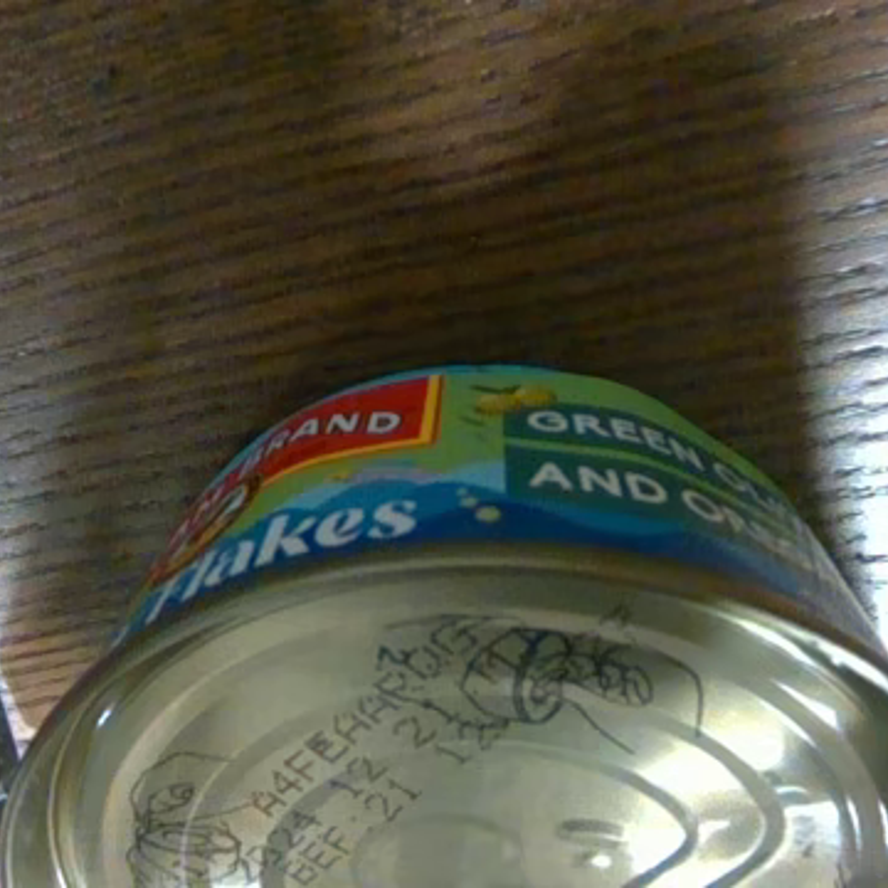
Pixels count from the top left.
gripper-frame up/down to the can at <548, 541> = 4 centimetres up
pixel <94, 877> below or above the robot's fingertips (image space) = below
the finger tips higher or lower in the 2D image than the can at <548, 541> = lower
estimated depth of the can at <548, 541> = 5 centimetres
